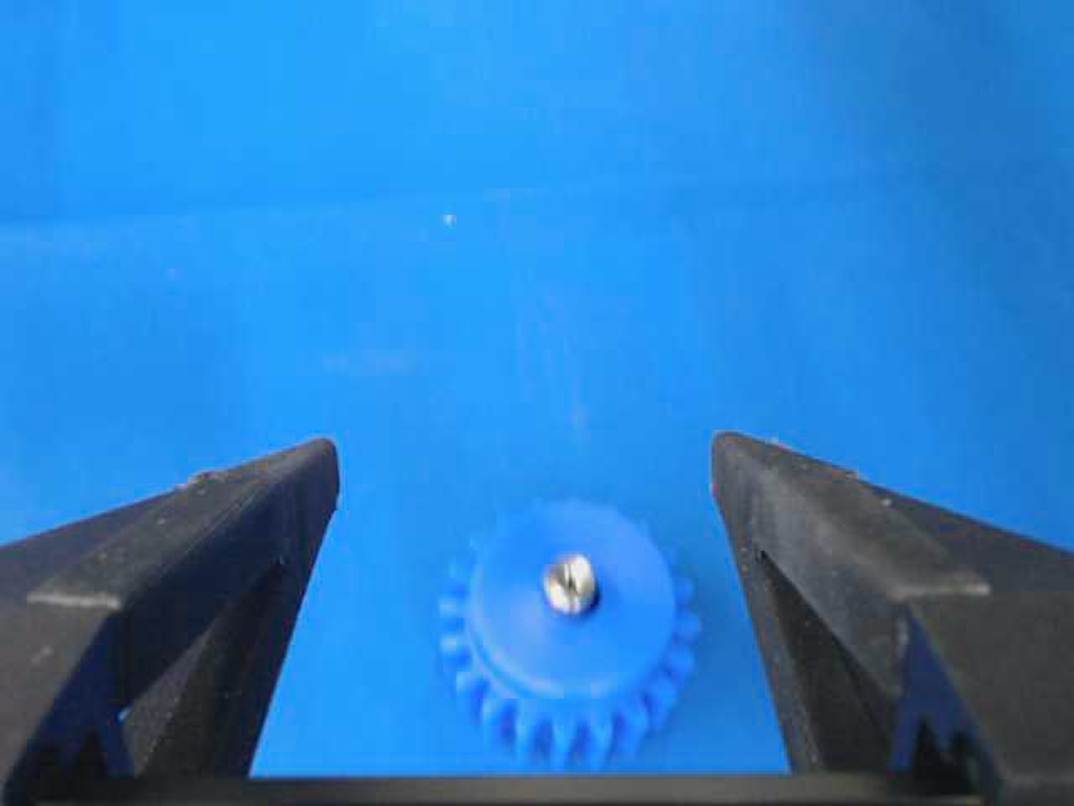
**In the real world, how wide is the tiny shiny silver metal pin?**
0.5 inches

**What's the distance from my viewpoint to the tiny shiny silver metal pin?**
Roughly 9.8 inches from the viewpoint.

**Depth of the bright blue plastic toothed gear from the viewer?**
Depth: 9.8 inches.

